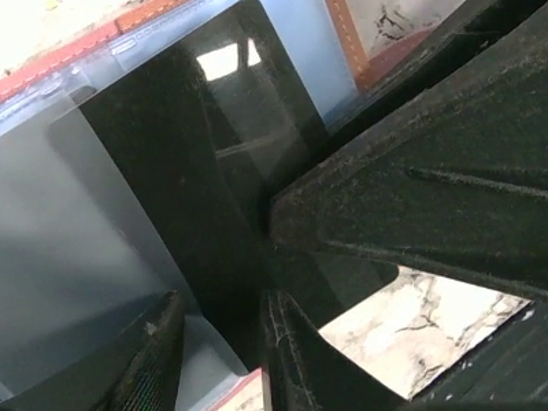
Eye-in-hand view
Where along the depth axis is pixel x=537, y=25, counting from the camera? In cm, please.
Close to 11.0 cm.
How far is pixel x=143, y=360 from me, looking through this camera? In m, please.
Roughly 0.094 m.
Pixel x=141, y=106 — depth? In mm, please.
Maybe 134 mm.
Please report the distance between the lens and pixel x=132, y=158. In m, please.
About 0.136 m.
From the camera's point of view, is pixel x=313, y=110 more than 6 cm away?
yep
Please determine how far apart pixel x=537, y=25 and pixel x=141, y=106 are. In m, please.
Just about 0.082 m.
